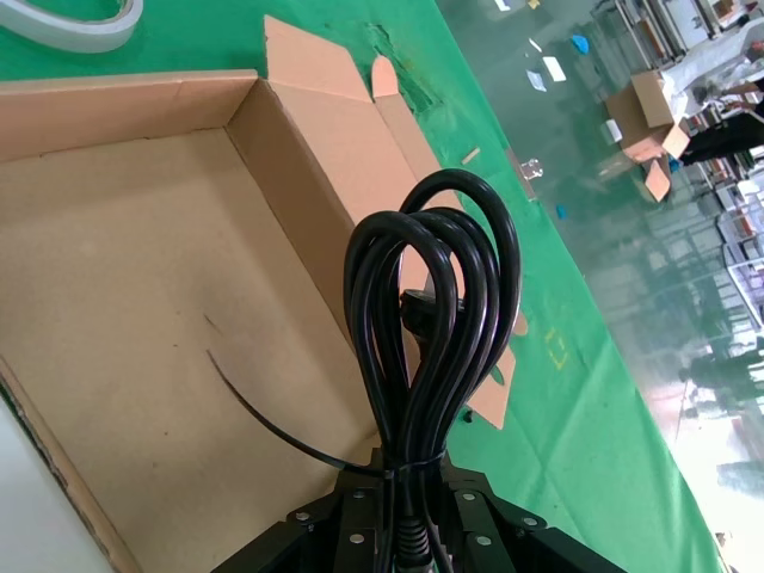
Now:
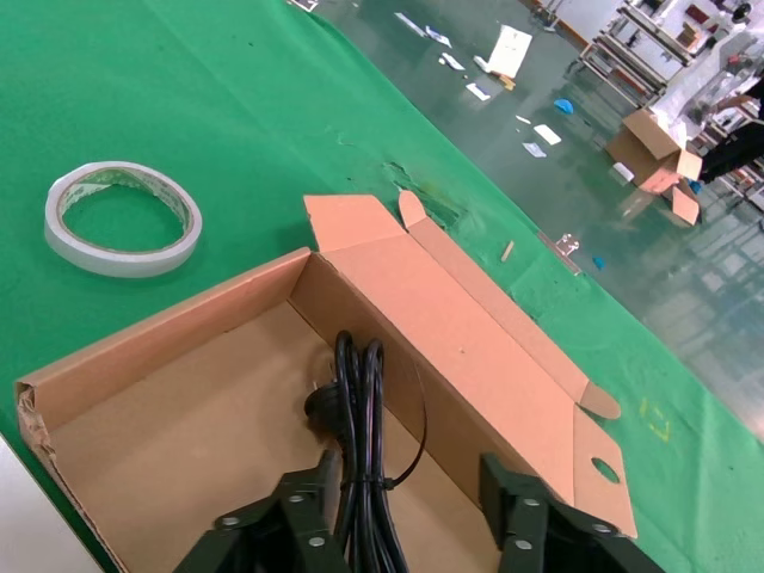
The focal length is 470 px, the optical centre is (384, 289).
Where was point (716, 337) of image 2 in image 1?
[641, 311]
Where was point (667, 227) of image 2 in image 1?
[635, 198]
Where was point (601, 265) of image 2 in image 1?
[562, 215]
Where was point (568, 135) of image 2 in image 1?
[575, 77]
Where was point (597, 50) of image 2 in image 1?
out of view
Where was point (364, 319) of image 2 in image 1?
[299, 165]
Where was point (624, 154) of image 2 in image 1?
[621, 113]
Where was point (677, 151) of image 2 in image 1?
[670, 124]
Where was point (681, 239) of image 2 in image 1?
[643, 213]
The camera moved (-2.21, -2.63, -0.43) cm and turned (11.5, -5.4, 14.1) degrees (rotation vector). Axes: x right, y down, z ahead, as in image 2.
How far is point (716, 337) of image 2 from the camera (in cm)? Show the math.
Same point in image 1: (641, 311)
Lens distortion: small
Corrected for the turn = (641, 311) rotated by (-11.5, 5.4, -14.1) degrees = (716, 336)
Parallax in y = 336 − 337 = -1 px, too small to triangulate
Depth by eye ≈ 297.9 cm
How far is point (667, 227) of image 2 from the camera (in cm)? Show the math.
Same point in image 1: (635, 198)
Lens distortion: small
Corrected for the turn = (635, 198) rotated by (-11.5, 5.4, -14.1) degrees = (666, 225)
Parallax in y = 225 − 227 = -2 px, too small to triangulate
Depth by eye ≈ 383.2 cm
